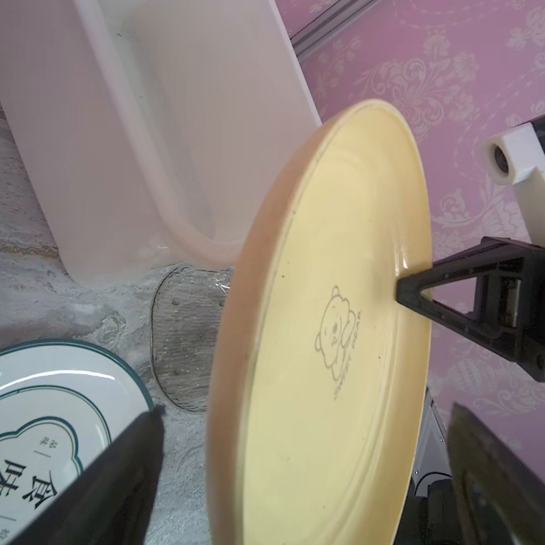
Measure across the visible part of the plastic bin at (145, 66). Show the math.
Actual size ≈ 26.8 cm
Edge pixels: (9, 125), (281, 21)
Size in the image = √((281 − 9)² + (125 − 21)²) = 291 px
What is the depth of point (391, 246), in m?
0.23
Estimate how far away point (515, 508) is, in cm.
6.4
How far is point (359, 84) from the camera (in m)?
0.75
